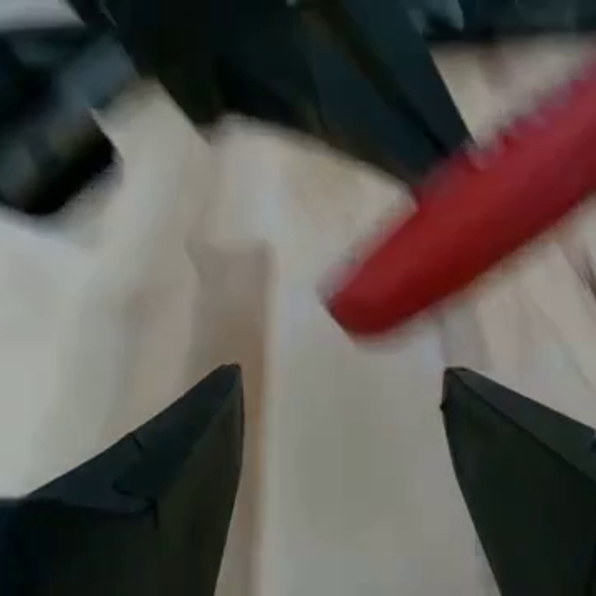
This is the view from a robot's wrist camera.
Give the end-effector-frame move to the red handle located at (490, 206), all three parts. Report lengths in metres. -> 0.021 m right, 0.040 m up, 0.010 m back
